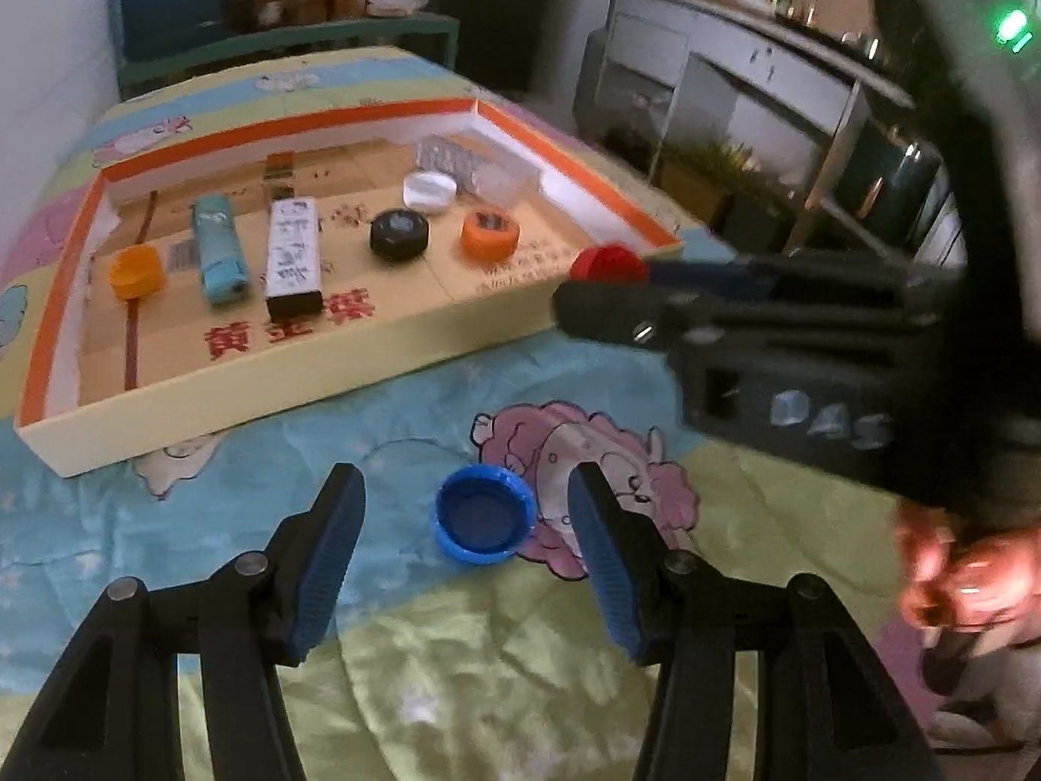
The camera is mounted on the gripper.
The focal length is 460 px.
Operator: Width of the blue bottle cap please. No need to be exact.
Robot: About 0.03 m.
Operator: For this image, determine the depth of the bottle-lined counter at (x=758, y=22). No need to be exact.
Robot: Close to 0.73 m.
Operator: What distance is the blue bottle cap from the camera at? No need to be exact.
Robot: Its depth is about 0.14 m.
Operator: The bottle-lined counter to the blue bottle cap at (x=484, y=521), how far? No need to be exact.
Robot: Looks like 1.26 m.
